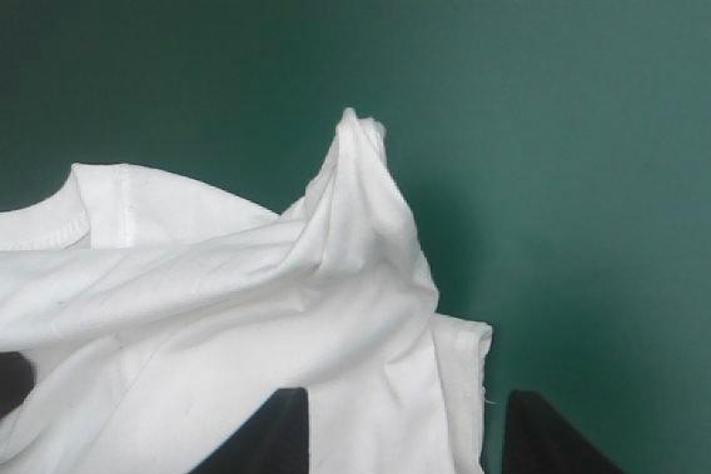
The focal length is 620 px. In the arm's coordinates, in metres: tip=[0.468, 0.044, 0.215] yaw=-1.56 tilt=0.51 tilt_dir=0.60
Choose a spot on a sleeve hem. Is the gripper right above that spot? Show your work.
Sleeve hem: pixel (476, 377)
Where the gripper would land: (497, 370)
Error right in the picture: about -0.008 m
Error up in the picture: about -0.002 m
Picture right, in the arm's axes = (cos(yaw), sin(yaw)) = (cos(-1.56), sin(-1.56)) = (0.011, -1.000)
Picture up, in the arm's axes = (-sin(yaw), cos(yaw)) = (1.000, 0.011)
Move = error right * picture right + error up * picture up = -0.008 * (0.011, -1.000) + (-0.002) * (1.000, 0.011) = (-0.002, 0.008) m
New position = tip + move = (0.468, 0.044) + (-0.002, 0.008) = (0.466, 0.052) m
Distance to move = sqrt((-0.002)^2 + 0.008^2) = 0.008 m
Lined up (within 0.02 m)? 0.008 < 0.02, so yes
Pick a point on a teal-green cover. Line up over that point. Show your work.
Teal-green cover: pixel (626, 188)
Where the gripper would land: (497, 370)
Error right in the picture: about 0.048 m
Error up in the picture: about 0.071 m
Picture right, in the arm's axes = (cos(yaw), sin(yaw)) = (cos(-1.56), sin(-1.56)) = (0.011, -1.000)
Picture up, in the arm's axes = (-sin(yaw), cos(yaw)) = (1.000, 0.011)
Move = error right * picture right + error up * picture up = 0.048 * (0.011, -1.000) + 0.071 * (1.000, 0.011) = (0.072, -0.047) m
New position = tip + move = (0.468, 0.044) + (0.072, -0.047) = (0.540, -0.003) m
Distance to move = sqrt(0.072^2 + (-0.047)^2) = 0.086 m
Lined up before moving (within 0.02 m)? 0.086 >= 0.02, so no
